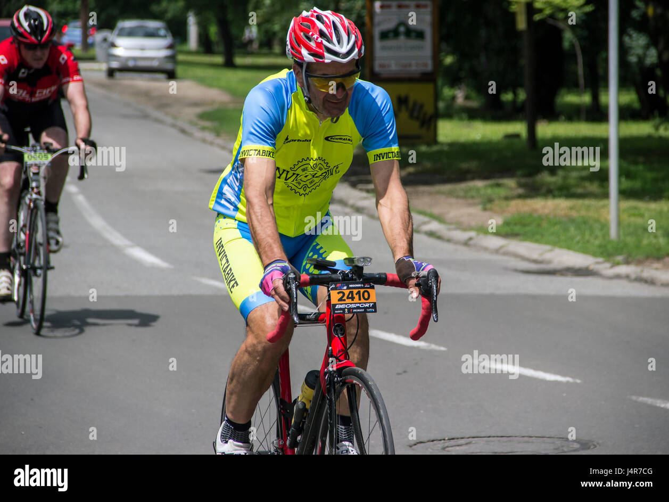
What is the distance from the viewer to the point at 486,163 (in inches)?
669

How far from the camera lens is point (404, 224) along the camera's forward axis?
375cm

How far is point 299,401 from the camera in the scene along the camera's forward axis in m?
3.72

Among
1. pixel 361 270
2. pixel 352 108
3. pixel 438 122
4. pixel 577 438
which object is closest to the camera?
pixel 361 270

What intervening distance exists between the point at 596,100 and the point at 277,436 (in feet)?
92.0

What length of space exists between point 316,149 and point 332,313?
0.84 metres

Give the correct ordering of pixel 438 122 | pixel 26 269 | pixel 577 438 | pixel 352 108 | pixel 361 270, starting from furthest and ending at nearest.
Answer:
pixel 438 122 → pixel 26 269 → pixel 577 438 → pixel 352 108 → pixel 361 270

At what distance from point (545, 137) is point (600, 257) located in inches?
462

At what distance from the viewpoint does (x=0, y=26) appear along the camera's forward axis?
2767cm

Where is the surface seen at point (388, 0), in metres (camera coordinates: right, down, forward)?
(1.08, -5.00, 18.63)

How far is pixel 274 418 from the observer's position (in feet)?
13.4

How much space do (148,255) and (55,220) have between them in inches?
116

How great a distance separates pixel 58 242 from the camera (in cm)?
717

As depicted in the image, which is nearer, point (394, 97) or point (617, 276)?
point (617, 276)

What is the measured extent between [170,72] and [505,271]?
25474mm

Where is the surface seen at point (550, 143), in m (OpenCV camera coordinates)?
(4.57, -2.27, 19.74)

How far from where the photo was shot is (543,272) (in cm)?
952

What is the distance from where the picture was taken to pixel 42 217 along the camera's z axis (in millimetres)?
6993

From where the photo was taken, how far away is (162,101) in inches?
1087

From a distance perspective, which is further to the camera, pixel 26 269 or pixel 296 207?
pixel 26 269

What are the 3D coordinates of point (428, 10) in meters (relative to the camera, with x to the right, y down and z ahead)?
(1.91, -4.86, 18.85)

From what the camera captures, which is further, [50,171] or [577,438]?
[50,171]

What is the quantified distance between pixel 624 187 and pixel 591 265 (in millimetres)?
4938
